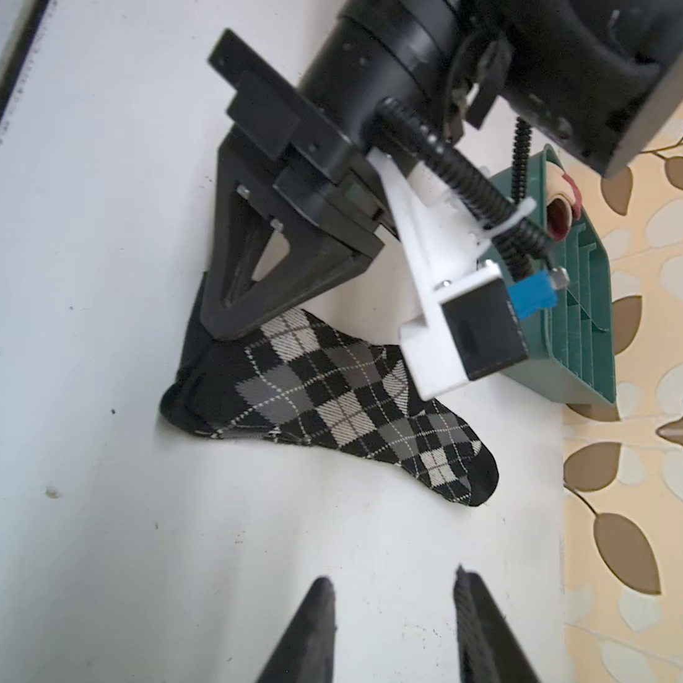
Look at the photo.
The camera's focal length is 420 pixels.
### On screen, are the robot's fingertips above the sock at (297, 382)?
no

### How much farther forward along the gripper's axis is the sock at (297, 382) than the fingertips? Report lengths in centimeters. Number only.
15.9

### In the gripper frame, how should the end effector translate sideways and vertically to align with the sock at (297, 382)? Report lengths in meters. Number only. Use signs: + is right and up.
[-0.058, -0.038]

